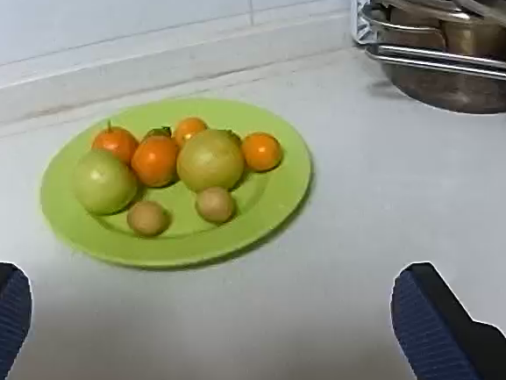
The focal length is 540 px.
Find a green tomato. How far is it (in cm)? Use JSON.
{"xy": [103, 184], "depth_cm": 39.1}
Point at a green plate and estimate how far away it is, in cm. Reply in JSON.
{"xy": [269, 200], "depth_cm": 39.3}
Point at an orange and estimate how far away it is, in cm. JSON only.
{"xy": [259, 148], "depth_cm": 42.5}
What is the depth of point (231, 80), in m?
0.60
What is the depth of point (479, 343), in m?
0.08
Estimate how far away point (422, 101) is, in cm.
51.8
